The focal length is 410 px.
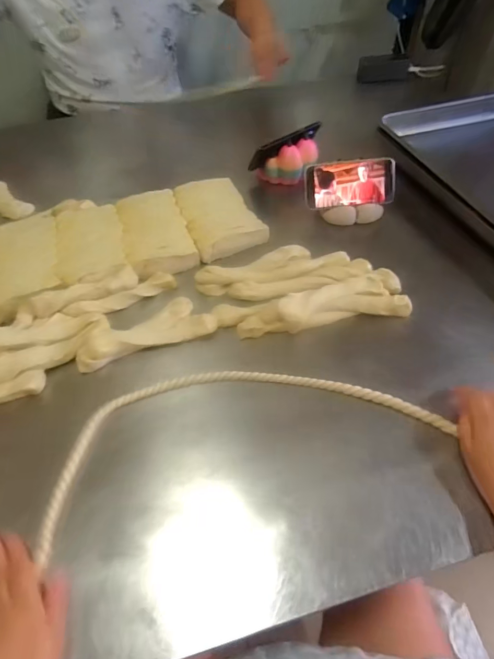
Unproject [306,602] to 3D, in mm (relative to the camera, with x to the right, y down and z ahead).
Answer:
(55, 253, 381)

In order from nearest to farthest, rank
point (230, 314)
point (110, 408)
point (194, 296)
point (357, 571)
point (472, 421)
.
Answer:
point (357, 571)
point (472, 421)
point (110, 408)
point (230, 314)
point (194, 296)

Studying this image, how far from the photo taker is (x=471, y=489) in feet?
1.42

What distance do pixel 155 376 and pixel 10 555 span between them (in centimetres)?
24.1

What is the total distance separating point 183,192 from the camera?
746 mm

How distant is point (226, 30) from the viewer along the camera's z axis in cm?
135.5

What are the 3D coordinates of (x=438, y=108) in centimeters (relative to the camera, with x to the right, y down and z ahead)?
(43.8, -50.6, 94.2)

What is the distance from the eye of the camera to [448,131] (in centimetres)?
92.6

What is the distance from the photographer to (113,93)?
1.13 metres

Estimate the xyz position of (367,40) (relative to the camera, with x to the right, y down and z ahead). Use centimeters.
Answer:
(45.7, -109.6, 156.3)

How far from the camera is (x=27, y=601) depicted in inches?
14.45

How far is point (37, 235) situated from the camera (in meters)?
0.68

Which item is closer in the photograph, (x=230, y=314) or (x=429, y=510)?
(x=429, y=510)

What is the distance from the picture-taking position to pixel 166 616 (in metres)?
0.38

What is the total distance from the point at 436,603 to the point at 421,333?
1.318 feet

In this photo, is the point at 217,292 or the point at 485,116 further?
the point at 485,116

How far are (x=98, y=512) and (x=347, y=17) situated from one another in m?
1.80

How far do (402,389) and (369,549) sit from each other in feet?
0.64

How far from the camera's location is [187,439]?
1.552 feet

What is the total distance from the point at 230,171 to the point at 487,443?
1.13m

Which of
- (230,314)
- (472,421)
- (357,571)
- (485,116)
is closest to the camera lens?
(357,571)

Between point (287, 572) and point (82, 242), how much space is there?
0.55m

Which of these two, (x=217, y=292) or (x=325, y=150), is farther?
(x=325, y=150)
